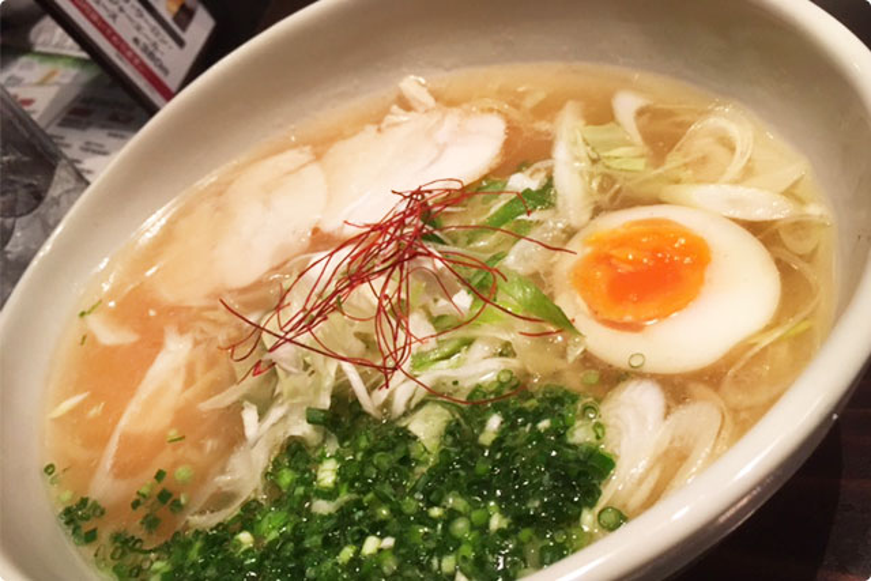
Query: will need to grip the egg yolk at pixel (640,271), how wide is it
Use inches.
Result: 1.3 inches or so.
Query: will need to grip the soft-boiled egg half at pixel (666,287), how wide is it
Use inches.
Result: 1.5 inches or so.
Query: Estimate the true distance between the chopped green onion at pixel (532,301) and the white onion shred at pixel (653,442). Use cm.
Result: 4.3 centimeters or so.
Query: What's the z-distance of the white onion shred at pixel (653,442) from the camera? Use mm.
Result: I'd say 254 millimeters.
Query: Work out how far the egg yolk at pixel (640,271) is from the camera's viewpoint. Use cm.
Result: The depth is 27.9 centimeters.
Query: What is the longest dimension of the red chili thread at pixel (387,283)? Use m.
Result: Best guess, 0.080 meters.
